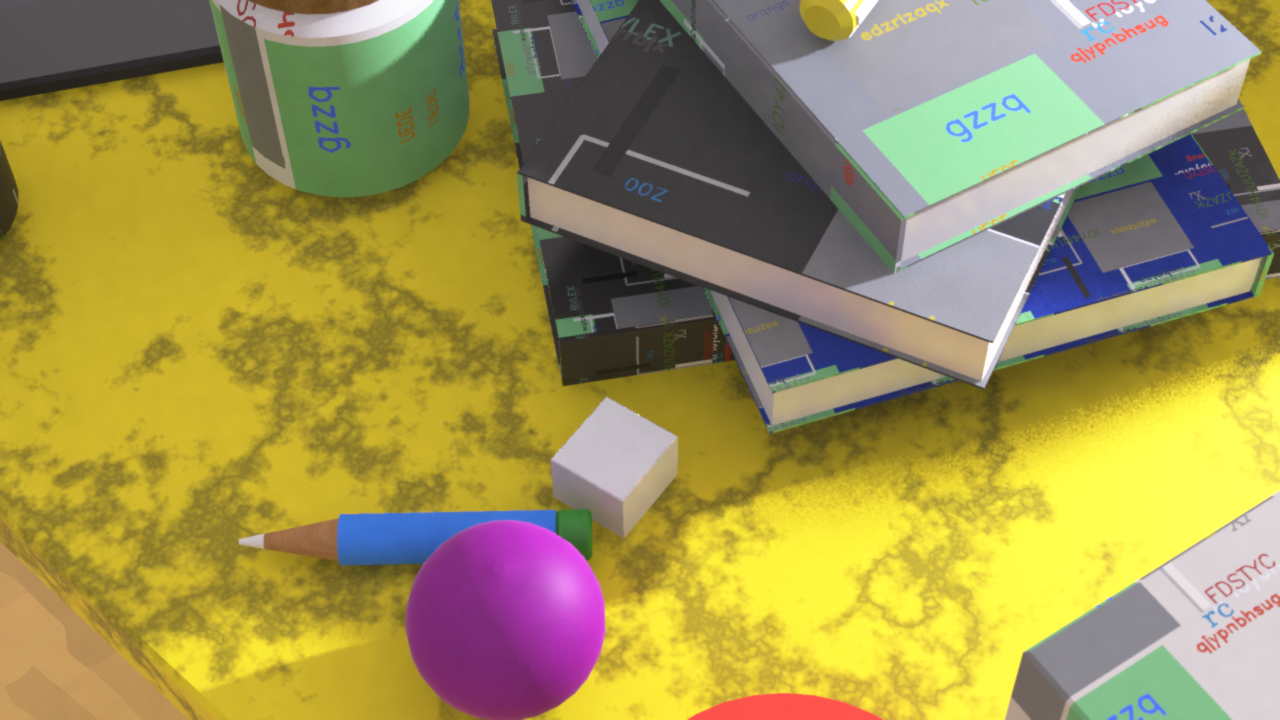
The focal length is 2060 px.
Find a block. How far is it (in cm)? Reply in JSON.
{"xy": [615, 466], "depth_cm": 62.6}
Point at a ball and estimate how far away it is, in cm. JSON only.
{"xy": [505, 620], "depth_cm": 55.8}
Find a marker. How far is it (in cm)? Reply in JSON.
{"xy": [410, 534], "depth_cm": 62.0}
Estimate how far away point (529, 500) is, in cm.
64.5
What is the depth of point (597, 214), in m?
0.637
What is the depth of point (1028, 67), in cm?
62.6
